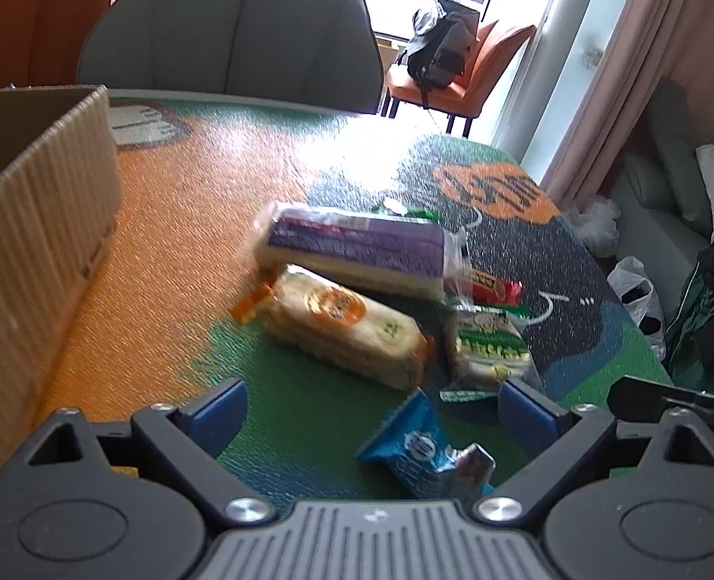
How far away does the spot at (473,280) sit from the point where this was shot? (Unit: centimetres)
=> 27.2 cm.
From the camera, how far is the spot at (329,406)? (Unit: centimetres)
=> 20.8 cm.
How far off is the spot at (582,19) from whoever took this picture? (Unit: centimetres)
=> 135.1 cm.
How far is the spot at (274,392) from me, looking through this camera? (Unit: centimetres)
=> 20.6 cm.
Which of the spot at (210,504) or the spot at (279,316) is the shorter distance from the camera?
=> The spot at (210,504).
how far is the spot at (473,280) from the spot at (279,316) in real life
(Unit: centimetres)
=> 12.8 cm.
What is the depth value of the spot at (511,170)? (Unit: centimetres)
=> 48.6 cm.
